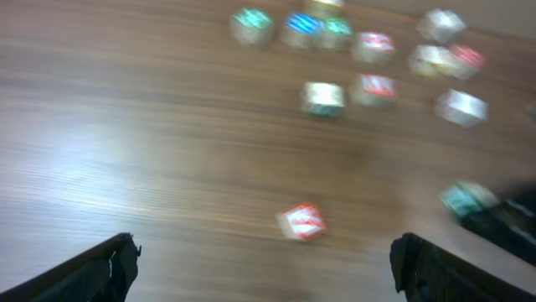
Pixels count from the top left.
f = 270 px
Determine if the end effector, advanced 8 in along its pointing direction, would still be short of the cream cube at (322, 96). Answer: Yes
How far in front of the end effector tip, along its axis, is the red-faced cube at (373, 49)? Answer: Something like 13.7 in.
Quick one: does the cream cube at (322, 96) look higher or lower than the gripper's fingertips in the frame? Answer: In the frame, the cream cube at (322, 96) appears higher than the gripper's fingertips.
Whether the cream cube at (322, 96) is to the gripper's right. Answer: Yes
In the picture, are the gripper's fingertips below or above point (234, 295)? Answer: In the picture, the gripper's fingertips are above point (234, 295).
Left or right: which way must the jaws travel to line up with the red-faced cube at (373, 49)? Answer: Right, I think.
